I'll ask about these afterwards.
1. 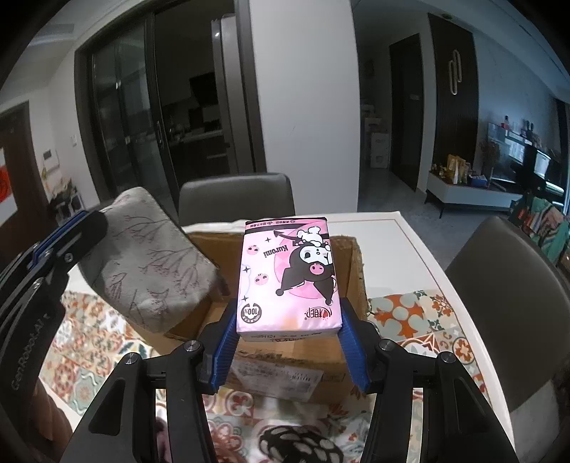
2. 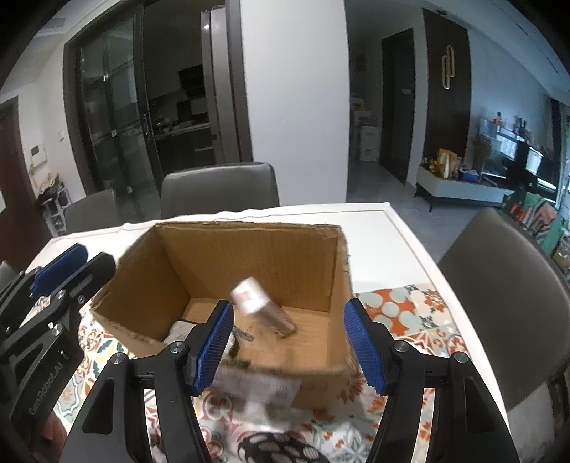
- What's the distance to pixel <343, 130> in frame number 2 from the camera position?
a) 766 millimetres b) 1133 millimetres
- b
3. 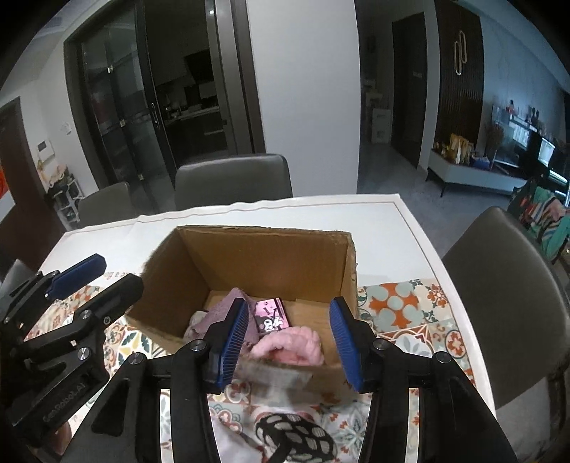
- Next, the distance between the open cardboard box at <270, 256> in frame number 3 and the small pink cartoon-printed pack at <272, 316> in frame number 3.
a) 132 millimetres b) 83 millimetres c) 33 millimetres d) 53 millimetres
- b
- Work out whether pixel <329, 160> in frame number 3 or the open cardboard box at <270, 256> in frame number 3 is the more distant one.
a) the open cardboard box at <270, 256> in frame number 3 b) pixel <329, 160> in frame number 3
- b
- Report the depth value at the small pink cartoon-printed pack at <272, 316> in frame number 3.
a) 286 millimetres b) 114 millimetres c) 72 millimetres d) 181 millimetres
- a
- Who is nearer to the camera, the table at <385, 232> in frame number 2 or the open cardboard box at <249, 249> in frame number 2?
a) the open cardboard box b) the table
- a
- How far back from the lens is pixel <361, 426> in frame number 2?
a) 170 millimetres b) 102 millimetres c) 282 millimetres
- a
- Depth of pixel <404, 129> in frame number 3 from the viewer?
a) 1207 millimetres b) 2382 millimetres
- b
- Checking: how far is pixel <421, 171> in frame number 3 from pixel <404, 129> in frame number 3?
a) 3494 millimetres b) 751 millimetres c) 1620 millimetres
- b
